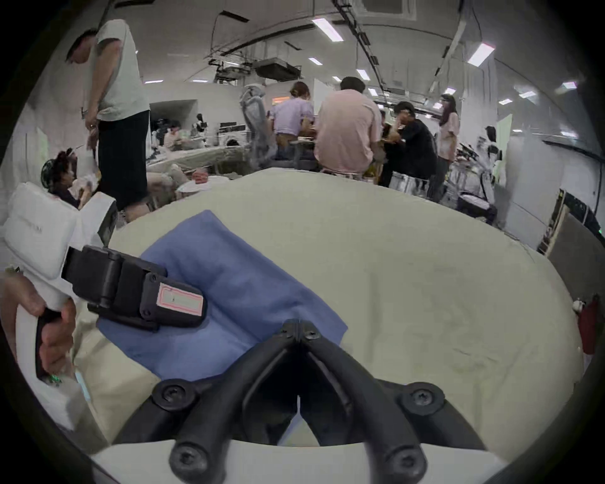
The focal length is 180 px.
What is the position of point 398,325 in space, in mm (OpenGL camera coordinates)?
(143, -124, -226)

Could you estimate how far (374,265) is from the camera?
13.43 inches

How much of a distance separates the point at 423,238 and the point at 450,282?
184 mm

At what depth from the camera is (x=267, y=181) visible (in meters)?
0.84

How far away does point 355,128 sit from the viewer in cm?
99.0

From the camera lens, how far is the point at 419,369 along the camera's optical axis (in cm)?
16.3

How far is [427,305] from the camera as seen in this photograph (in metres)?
0.25

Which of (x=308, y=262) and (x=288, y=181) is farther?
(x=288, y=181)

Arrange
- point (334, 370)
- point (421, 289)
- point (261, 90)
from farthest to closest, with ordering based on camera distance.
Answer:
point (261, 90), point (421, 289), point (334, 370)

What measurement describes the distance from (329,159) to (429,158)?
3.565 feet

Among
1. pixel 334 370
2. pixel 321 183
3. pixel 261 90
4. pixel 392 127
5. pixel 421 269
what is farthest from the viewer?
pixel 392 127

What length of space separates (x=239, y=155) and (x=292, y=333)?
214.3 centimetres

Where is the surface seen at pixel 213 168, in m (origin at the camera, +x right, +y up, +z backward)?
(-0.931, 0.771, -1.623)

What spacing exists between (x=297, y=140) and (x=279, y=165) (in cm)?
28.2

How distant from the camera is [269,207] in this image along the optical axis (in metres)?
0.56

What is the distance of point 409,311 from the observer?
246 millimetres

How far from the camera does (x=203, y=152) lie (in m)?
1.41

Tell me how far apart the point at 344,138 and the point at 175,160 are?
1.36 meters

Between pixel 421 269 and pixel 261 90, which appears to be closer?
pixel 421 269

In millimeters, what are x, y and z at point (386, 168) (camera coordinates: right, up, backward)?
(942, 836, -1771)

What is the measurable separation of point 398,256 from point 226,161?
191.7 cm

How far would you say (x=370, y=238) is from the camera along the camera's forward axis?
429 millimetres
